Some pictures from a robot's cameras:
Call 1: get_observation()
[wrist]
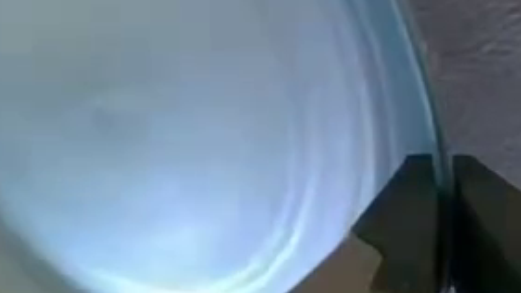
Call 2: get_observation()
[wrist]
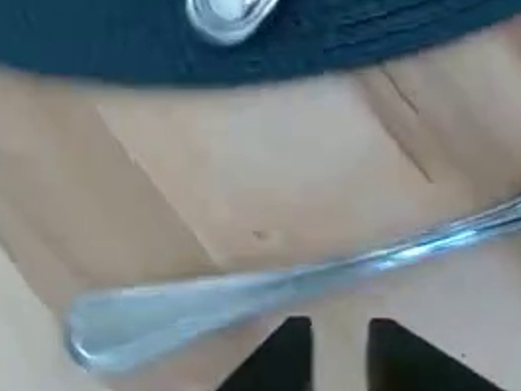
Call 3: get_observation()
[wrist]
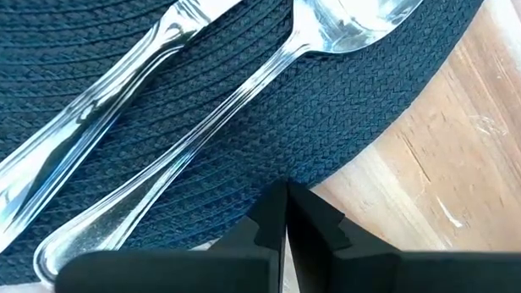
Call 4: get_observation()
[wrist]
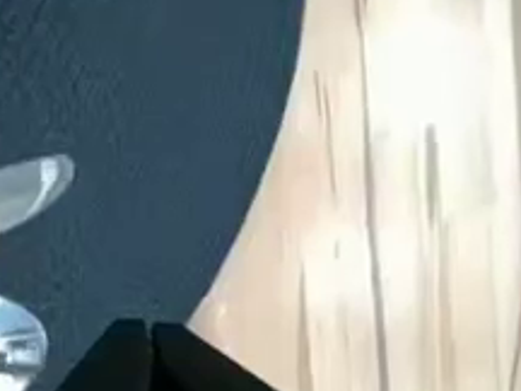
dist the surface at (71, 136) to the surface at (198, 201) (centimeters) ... 5.1
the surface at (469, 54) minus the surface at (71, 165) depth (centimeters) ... 14.8
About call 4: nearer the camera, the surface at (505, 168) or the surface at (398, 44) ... surface at (398, 44)
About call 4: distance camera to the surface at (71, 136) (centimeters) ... 21.9
